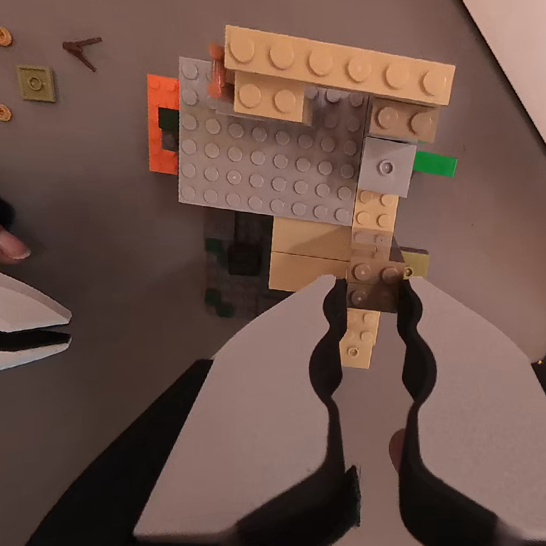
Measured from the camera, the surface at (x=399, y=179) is 0.146 m away.
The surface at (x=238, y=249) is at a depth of 0.273 m.
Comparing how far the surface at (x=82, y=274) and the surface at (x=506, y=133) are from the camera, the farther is the surface at (x=82, y=274).
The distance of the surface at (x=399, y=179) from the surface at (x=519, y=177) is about 0.143 m.
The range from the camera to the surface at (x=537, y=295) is 0.260 m.
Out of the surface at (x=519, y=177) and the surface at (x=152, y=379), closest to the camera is the surface at (x=519, y=177).
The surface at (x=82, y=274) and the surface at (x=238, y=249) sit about 0.099 m from each other.
